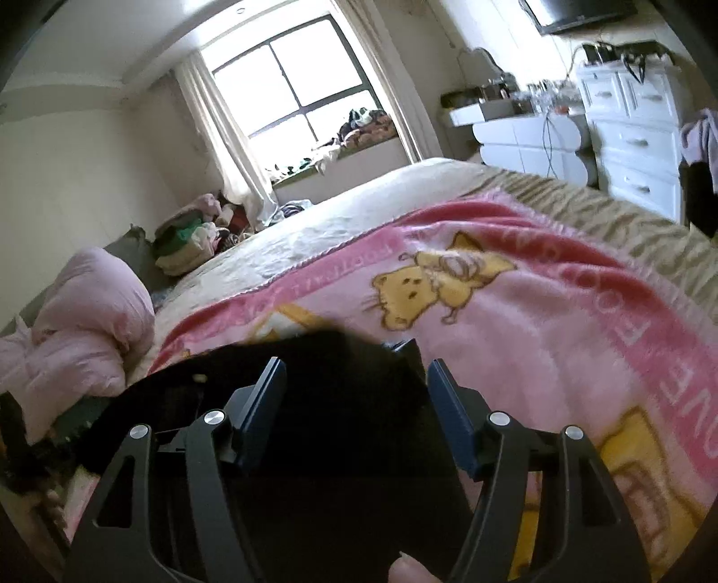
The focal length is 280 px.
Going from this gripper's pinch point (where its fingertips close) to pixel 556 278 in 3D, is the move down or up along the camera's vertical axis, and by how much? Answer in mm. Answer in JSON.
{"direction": "up", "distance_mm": 55}

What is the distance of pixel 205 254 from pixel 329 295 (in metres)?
1.694

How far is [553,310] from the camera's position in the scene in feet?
0.765

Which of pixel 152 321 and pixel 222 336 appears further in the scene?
pixel 152 321

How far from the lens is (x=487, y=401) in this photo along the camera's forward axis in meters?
0.201

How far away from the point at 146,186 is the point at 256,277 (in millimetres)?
2420

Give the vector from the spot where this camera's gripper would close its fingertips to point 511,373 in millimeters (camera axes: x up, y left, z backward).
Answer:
(-33, -135, -79)

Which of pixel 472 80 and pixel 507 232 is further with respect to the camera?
pixel 472 80

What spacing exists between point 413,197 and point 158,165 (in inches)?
118.01

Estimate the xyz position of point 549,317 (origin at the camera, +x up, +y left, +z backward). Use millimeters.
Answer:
(-23, -197, -231)

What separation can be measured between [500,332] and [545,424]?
11.5cm

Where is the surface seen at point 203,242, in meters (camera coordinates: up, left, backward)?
(0.385, 1.130, -1.785)

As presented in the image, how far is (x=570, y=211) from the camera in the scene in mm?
376

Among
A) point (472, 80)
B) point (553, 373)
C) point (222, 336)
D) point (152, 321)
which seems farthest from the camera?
point (472, 80)

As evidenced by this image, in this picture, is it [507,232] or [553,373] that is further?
[507,232]

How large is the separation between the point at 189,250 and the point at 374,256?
1748 millimetres

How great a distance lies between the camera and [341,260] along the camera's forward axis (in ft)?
1.987

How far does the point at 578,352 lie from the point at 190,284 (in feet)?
5.560

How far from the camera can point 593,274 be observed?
22.5 cm

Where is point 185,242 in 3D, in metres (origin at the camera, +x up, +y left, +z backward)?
(0.379, 1.258, -1.715)

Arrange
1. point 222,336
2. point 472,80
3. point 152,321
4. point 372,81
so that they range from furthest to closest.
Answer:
point 372,81 → point 472,80 → point 152,321 → point 222,336

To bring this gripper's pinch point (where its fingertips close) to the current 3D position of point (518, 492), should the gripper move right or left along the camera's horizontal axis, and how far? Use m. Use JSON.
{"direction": "right", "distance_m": 0.037}

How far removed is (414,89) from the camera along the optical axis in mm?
1991

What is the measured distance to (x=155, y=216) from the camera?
211.1 centimetres

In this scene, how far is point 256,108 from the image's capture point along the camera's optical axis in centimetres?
258.6

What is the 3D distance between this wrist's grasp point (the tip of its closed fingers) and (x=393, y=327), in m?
0.220

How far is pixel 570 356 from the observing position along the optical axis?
185mm
